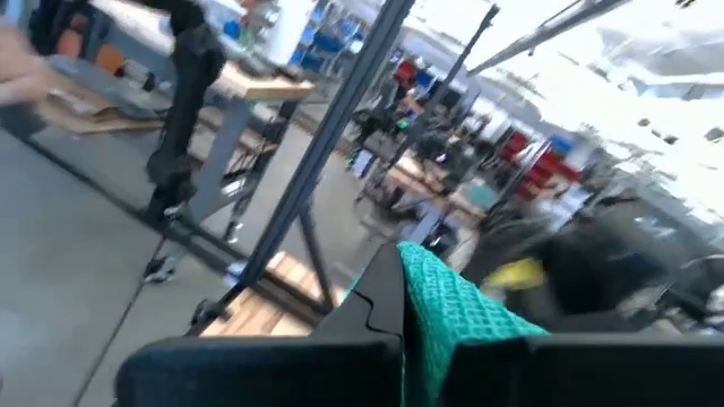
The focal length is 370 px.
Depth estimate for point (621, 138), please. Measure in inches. 179.0in
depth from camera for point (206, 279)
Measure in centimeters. 176.2cm
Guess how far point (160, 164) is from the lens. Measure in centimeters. 71.5cm
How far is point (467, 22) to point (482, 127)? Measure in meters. 1.368m
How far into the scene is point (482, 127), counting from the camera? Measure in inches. 199.3in
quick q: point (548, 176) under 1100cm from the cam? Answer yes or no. yes
